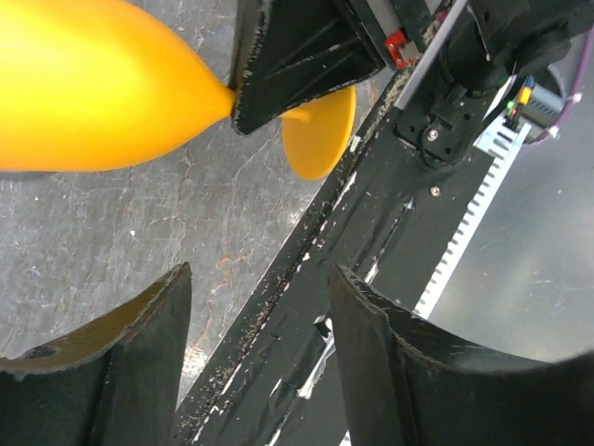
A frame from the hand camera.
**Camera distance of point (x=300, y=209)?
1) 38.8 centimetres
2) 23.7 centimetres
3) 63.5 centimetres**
1

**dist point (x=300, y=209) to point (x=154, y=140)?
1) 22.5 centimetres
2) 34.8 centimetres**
1

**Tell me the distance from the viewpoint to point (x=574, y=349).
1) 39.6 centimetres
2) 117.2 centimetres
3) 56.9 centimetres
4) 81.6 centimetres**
1

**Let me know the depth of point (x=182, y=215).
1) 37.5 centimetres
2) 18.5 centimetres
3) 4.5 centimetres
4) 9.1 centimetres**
1

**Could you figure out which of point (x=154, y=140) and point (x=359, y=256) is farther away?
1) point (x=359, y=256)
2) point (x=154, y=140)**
1

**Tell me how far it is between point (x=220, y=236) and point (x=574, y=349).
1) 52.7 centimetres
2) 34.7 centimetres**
2

